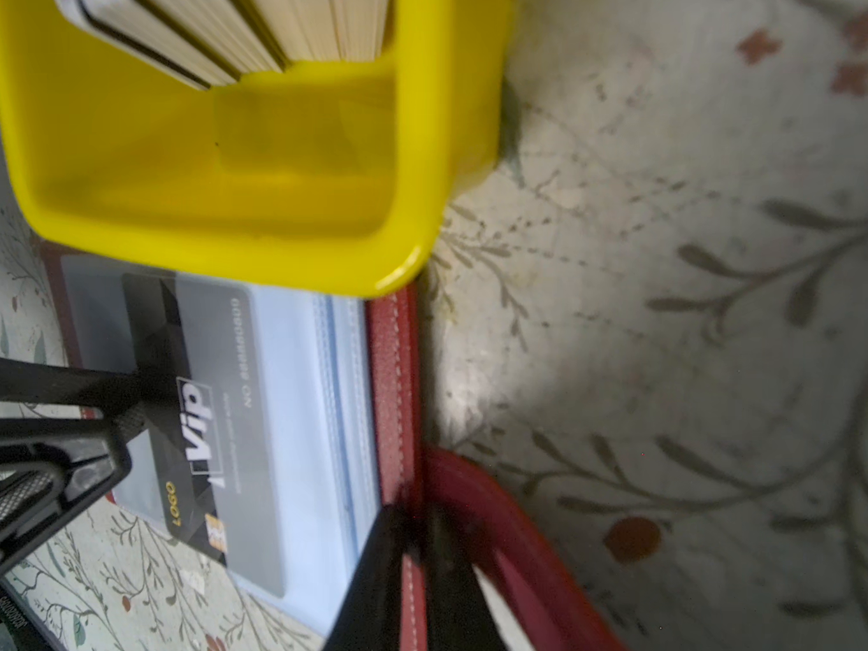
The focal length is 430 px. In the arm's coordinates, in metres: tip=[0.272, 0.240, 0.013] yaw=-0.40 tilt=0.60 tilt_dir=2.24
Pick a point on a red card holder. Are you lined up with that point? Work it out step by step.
Red card holder: pixel (425, 474)
Spot straight below the gripper: (420, 530)
Error right in the picture ~ 0.000 m
Error up in the picture ~ 0.012 m
Picture right, in the arm's axes = (cos(yaw), sin(yaw)) = (cos(-0.40), sin(-0.40)) = (0.921, -0.389)
Picture up, in the arm's axes = (-sin(yaw), cos(yaw)) = (0.389, 0.921)
Move = error right * picture right + error up * picture up = 0.000 * (0.921, -0.389) + 0.012 * (0.389, 0.921) = (0.005, 0.011) m
New position = tip + move = (0.272, 0.240) + (0.005, 0.011) = (0.277, 0.251) m
Length of the move = sqrt(0.005**2 + 0.011**2) = 0.012 m
Lined up (within 0.02 m)? 0.012 < 0.02, so yes
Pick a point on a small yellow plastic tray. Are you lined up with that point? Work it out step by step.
Small yellow plastic tray: pixel (289, 179)
Spot straight below the gripper: (420, 530)
Error right in the picture ~ -0.035 m
Error up in the picture ~ 0.071 m
Picture right, in the arm's axes = (cos(yaw), sin(yaw)) = (cos(-0.40), sin(-0.40)) = (0.921, -0.389)
Picture up, in the arm's axes = (-sin(yaw), cos(yaw)) = (0.389, 0.921)
Move = error right * picture right + error up * picture up = -0.035 * (0.921, -0.389) + 0.071 * (0.389, 0.921) = (-0.005, 0.079) m
New position = tip + move = (0.272, 0.240) + (-0.005, 0.079) = (0.267, 0.319) m
Length of the move = sqrt((-0.005)**2 + 0.079**2) = 0.079 m
Lined up (within 0.02 m)? 0.079 >= 0.02, so no
